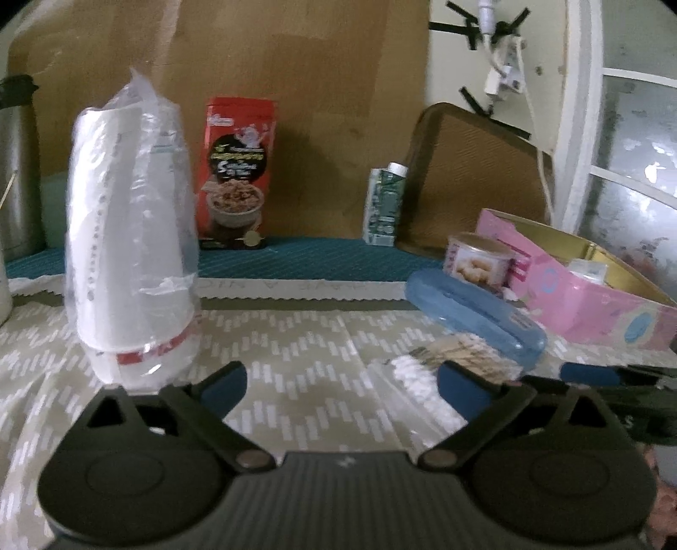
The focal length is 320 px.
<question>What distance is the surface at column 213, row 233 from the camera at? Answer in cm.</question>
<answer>35.0 cm.</answer>
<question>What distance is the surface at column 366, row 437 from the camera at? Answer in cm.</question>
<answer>15.1 cm.</answer>
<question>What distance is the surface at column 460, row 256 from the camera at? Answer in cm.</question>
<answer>34.5 cm.</answer>
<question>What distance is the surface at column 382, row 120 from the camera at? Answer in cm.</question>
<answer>44.6 cm.</answer>
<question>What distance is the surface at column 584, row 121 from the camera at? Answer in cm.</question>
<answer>50.5 cm.</answer>
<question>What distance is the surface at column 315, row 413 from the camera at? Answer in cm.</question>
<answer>16.0 cm.</answer>
